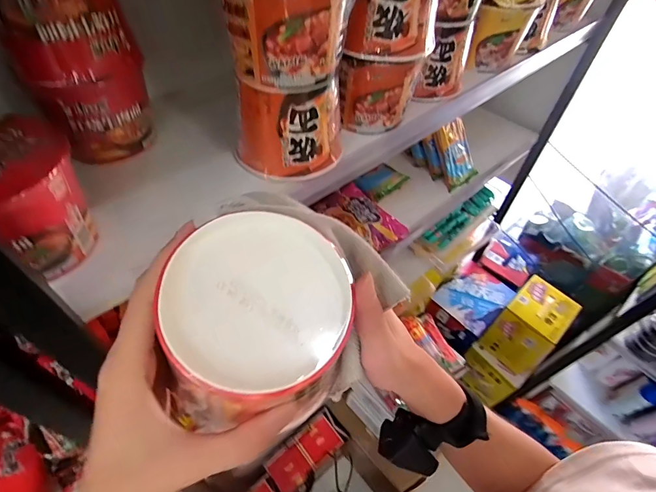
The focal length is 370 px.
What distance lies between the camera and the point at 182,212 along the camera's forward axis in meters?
0.523

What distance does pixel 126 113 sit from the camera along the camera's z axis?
422mm

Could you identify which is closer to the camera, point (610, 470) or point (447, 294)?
point (610, 470)

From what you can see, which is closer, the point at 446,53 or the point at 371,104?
the point at 371,104

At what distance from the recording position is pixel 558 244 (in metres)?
1.467

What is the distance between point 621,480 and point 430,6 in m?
0.503

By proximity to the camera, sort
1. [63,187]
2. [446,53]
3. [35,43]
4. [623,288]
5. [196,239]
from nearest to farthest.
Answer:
1. [196,239]
2. [63,187]
3. [35,43]
4. [446,53]
5. [623,288]

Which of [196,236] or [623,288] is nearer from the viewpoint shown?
[196,236]

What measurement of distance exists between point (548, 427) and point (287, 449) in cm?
94.4

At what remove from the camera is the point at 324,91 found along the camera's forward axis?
404 mm

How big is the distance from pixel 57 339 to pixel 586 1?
1.119 meters

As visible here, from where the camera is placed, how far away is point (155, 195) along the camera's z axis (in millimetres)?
508

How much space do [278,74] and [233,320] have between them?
26.7 cm

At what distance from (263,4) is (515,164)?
1.094 metres

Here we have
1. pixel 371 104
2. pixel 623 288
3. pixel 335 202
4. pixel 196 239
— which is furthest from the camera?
pixel 623 288

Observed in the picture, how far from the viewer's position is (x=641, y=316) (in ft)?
3.338

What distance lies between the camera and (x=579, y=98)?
5.680 feet

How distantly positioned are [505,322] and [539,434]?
0.544 metres

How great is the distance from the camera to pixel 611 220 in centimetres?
148.3

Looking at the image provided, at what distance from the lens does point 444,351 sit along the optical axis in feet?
3.754

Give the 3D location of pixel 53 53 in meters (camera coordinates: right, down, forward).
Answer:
(-0.268, -0.187, 0.361)

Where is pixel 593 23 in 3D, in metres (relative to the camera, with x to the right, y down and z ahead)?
(0.623, -0.523, 0.870)

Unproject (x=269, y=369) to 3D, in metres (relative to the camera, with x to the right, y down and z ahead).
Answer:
(-0.031, 0.065, 0.195)
